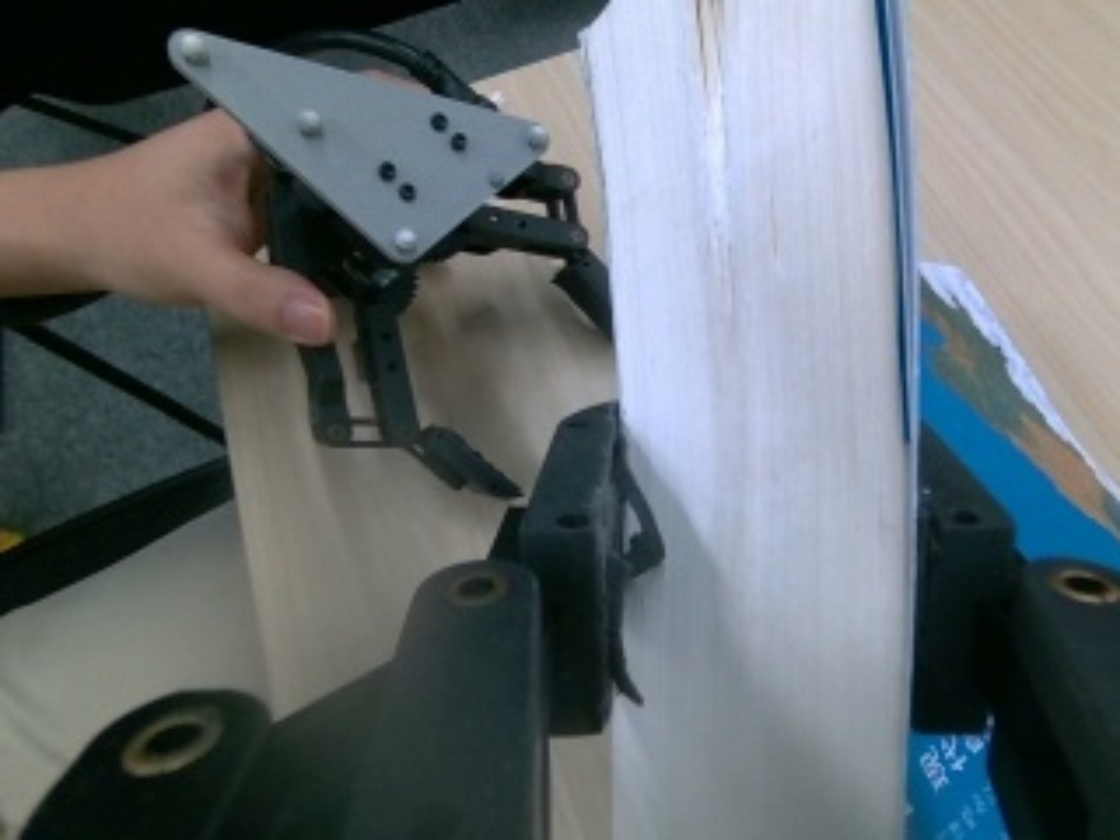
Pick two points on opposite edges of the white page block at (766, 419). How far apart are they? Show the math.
Actual size ≈ 3.4 cm
Edge pixels: (625, 425), (905, 414)
Size in pixels = √((905 − 625)² + (425 − 414)²) = 280 px
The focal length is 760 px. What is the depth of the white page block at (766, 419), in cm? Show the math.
Depth = focal length × actual size / size in pixels = 760 × 3.4 / 280 = 9.2 cm
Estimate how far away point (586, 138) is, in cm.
38.6
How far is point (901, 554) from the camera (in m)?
0.08
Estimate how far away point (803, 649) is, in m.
0.09
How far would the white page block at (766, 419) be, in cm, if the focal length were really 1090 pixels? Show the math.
Depth = focal length × actual size / size in pixels = 1090 × 3.4 / 280 = 13.2 cm
